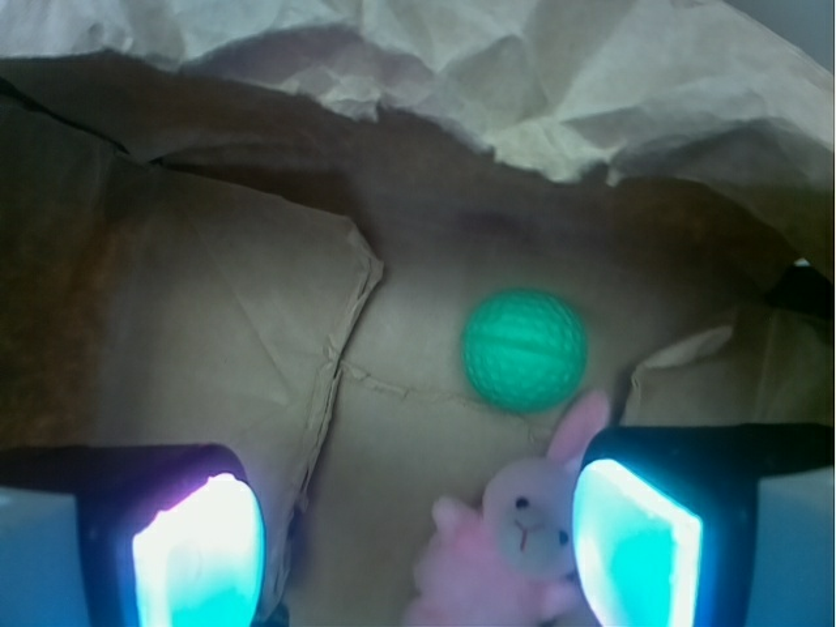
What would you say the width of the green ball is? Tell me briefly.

Best guess: 3.5 cm.

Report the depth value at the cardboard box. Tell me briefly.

Close to 15.8 cm.

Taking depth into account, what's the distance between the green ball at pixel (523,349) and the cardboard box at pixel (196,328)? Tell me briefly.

About 11.6 cm.

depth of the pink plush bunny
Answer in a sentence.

Its depth is about 12.3 cm.

